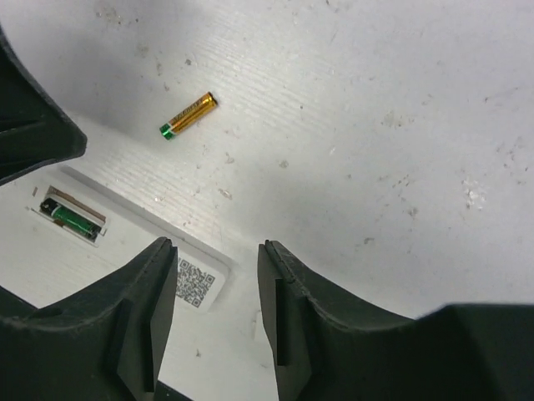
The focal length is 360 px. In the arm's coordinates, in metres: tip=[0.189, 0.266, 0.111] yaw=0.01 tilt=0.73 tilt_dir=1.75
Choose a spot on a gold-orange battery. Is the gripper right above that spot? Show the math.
Gold-orange battery: at (203, 106)
Spot straight below the gripper: (240, 203)
Offset right in the picture ≈ -0.024 m
Offset up in the picture ≈ 0.065 m
Picture right, in the arm's axes = (cos(yaw), sin(yaw)) = (cos(0.01), sin(0.01)) = (1.000, 0.010)
Picture up, in the arm's axes = (-sin(yaw), cos(yaw)) = (-0.010, 1.000)
Move = offset right × picture right + offset up × picture up = -0.024 × (1.000, 0.010) + 0.065 × (-0.010, 1.000) = (-0.025, 0.065) m
New position = tip + move = (0.189, 0.266) + (-0.025, 0.065) = (0.164, 0.331) m
Length of the move = √((-0.025)² + 0.065²) = 0.070 m
Lined up (within 0.02 m)? 0.070 ≥ 0.02, so no
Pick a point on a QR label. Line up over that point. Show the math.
QR label: at (195, 281)
Spot straight below the gripper: (240, 203)
Offset right in the picture ≈ -0.028 m
Offset up in the picture ≈ -0.051 m
Picture right, in the arm's axes = (cos(yaw), sin(yaw)) = (cos(0.01), sin(0.01)) = (1.000, 0.010)
Picture up, in the arm's axes = (-sin(yaw), cos(yaw)) = (-0.010, 1.000)
Move = offset right × picture right + offset up × picture up = -0.028 × (1.000, 0.010) + (-0.051) × (-0.010, 1.000) = (-0.027, -0.051) m
New position = tip + move = (0.189, 0.266) + (-0.027, -0.051) = (0.162, 0.215) m
Length of the move = √((-0.027)² + (-0.051)²) = 0.058 m
Already lined up (within 0.02 m)? 0.058 ≥ 0.02, so no
